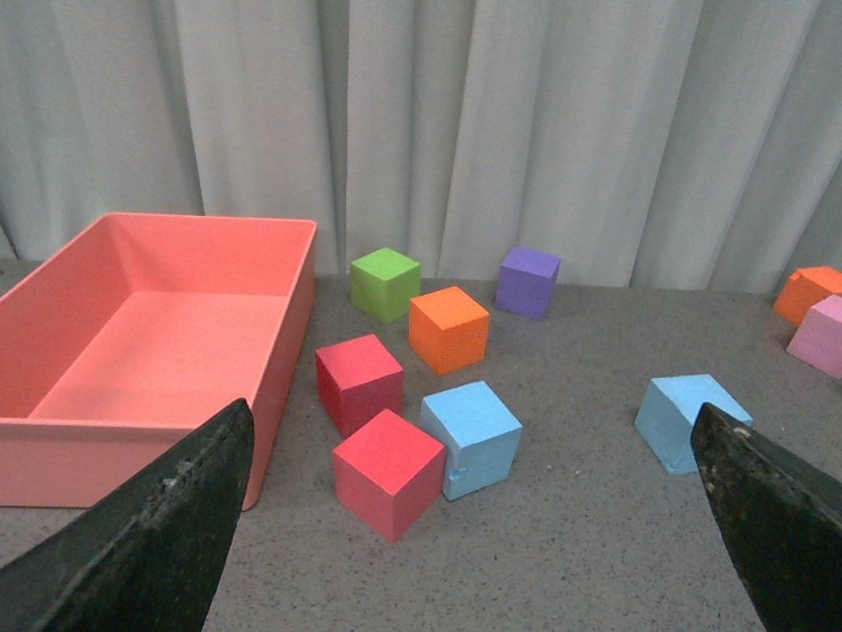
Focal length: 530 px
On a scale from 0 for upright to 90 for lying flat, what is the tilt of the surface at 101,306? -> 3 deg
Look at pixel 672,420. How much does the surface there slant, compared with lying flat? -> 89 deg
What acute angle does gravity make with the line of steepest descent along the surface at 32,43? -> 2 deg
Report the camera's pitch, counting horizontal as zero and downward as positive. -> 33 deg
